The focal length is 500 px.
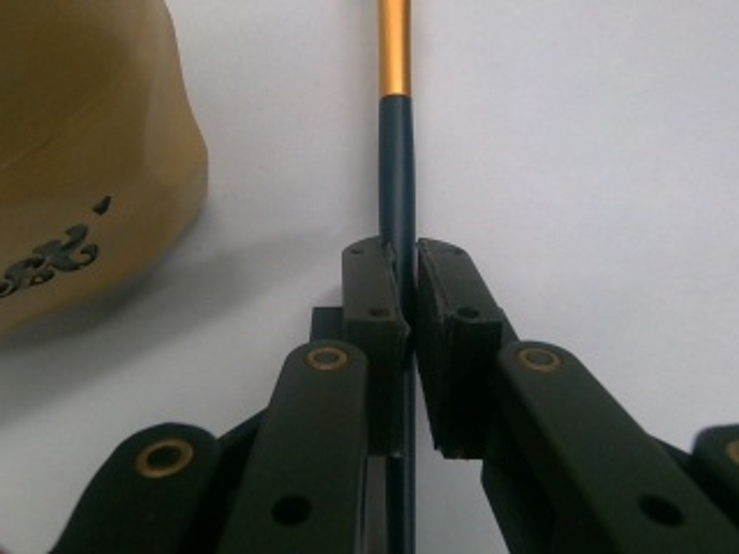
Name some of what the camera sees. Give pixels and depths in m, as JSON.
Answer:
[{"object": "thin brush", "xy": [396, 139], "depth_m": 0.101}]

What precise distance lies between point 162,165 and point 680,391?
0.413 ft

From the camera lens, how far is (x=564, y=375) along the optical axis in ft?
0.233

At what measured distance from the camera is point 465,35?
13.3 centimetres

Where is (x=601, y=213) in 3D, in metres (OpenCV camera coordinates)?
(0.059, -0.016, 0.129)

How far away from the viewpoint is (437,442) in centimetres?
8.4

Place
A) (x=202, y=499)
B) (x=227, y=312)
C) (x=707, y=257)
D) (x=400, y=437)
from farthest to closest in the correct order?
(x=707, y=257)
(x=227, y=312)
(x=400, y=437)
(x=202, y=499)

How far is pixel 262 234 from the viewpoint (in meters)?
0.114

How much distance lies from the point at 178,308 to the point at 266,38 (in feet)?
0.231

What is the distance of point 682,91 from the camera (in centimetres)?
14.1

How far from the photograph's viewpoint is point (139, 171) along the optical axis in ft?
0.247

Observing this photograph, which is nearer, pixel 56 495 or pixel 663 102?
pixel 56 495

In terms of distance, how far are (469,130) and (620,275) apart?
0.171 feet

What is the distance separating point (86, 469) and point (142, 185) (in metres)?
0.061

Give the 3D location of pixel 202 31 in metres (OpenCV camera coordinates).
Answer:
(-0.041, -0.061, 0.121)

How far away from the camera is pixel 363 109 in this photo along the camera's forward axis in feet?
0.408

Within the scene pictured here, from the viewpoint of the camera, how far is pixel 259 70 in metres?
0.122

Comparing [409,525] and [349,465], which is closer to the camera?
[349,465]
